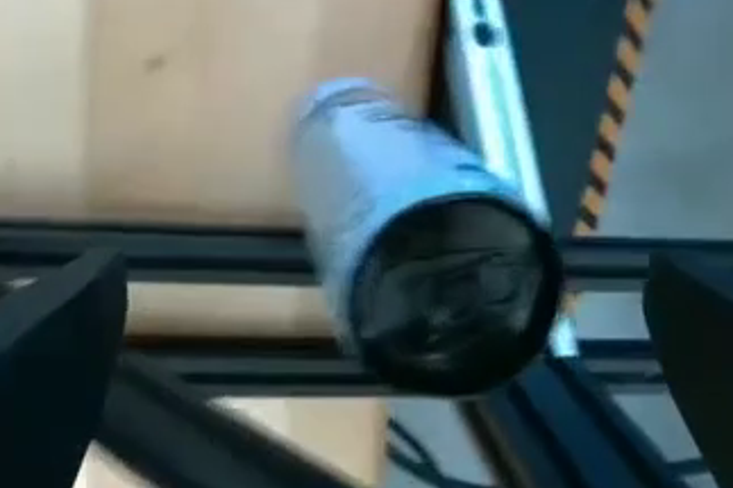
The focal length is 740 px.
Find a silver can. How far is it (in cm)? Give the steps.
Position in the image: (425, 234)
Edges: (334, 329), (479, 157)
Span in pixels = sqrt((479 - 334)**2 + (329 - 157)**2) = 225 px
Physical span ~ 5.6 cm
Depth = focal length * physical span / span in pixels = 740 * 5.6 / 225 = 18.4 cm
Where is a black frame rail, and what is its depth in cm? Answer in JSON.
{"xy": [32, 241], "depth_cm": 30.3}
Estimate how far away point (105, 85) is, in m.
0.306
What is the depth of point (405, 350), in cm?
17.5
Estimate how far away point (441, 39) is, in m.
0.320
